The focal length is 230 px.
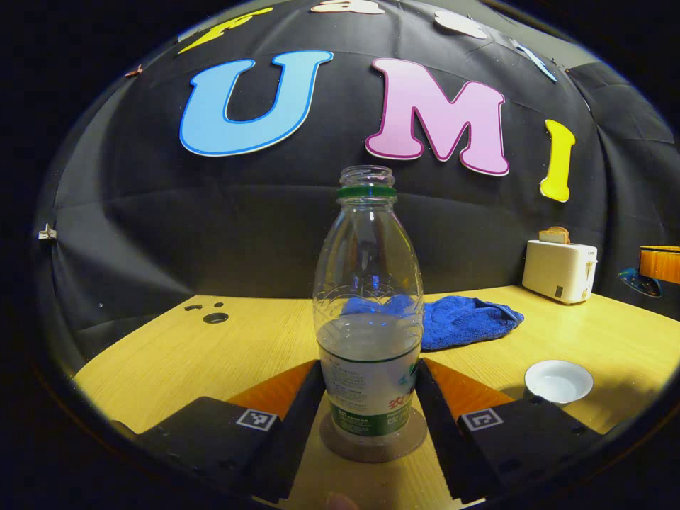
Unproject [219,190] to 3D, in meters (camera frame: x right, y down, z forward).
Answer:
(-0.240, -0.141, 0.388)

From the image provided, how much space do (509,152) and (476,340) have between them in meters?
0.480

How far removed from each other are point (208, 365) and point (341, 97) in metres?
0.540

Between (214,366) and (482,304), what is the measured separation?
0.434m

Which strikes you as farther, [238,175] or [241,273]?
[241,273]

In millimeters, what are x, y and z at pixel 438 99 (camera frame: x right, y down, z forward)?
(185, -369, 332)

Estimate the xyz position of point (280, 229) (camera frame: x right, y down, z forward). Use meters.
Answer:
(-0.116, -0.056, 0.428)

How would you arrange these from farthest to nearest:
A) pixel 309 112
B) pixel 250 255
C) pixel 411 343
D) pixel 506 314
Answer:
pixel 250 255 > pixel 309 112 > pixel 506 314 > pixel 411 343

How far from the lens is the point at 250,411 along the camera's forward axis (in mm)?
67

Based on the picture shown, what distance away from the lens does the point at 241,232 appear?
1.396ft

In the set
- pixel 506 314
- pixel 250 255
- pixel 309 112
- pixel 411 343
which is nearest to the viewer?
pixel 411 343

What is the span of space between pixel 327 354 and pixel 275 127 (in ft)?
1.355

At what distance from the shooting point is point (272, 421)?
0.063 metres

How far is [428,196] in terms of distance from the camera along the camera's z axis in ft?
1.367

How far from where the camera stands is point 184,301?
0.469 metres

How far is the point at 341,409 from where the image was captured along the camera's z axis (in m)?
0.106

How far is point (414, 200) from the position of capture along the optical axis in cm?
41.9

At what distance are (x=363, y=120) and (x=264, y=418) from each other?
0.461 meters

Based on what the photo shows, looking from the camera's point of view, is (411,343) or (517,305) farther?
(517,305)

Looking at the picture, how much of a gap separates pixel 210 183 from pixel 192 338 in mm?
323

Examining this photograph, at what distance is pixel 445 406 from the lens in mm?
70

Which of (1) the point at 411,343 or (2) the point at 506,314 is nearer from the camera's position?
(1) the point at 411,343

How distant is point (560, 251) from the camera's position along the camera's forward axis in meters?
0.350
